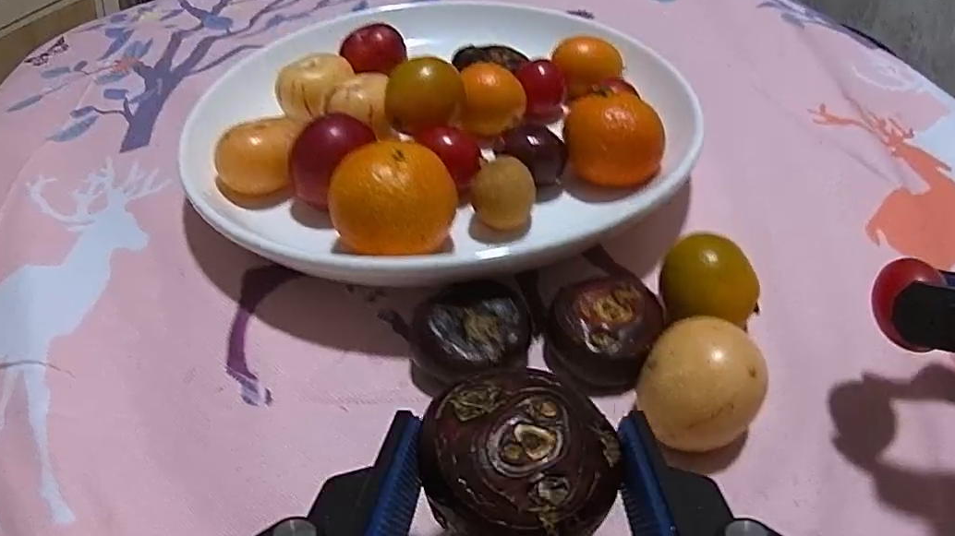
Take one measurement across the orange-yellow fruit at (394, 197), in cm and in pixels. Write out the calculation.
Physical span ≈ 4.6 cm
Edge pixels: (328, 197), (457, 197)
Apparent span = 457 − 328 = 129 px
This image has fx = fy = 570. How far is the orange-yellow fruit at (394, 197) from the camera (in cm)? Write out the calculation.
Depth = focal length × physical span ÷ apparent span = 570 × 4.6 ÷ 129 = 20.3 cm
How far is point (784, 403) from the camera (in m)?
0.184
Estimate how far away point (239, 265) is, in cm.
22.0
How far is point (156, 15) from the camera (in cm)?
47.2
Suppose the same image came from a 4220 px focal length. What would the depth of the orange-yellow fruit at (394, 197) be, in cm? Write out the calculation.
Depth = focal length × physical span ÷ apparent span = 4220 × 4.6 ÷ 129 = 150.5 cm
